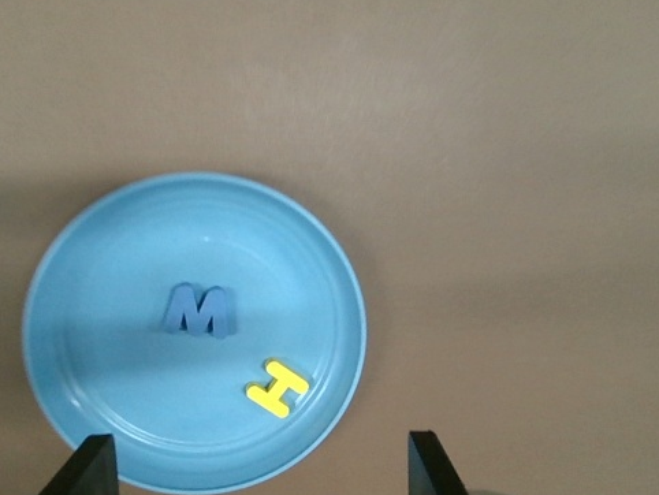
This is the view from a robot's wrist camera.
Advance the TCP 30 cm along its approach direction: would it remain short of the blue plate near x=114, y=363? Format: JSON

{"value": false}

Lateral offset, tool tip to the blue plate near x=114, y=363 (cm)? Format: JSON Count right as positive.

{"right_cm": -10.0}

